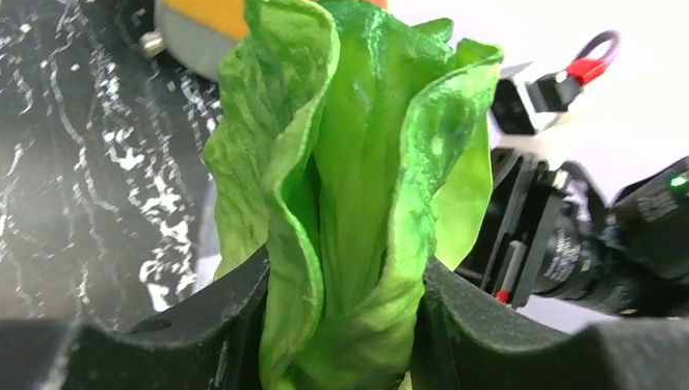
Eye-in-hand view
The spot at pixel column 158, row 319 is at a depth of 8.0cm.
The spot at pixel column 144, row 380 is at a depth of 4.8cm.
The spot at pixel column 289, row 354 is at a depth of 8.3cm.
The spot at pixel column 271, row 9 is at a depth of 9.0cm.
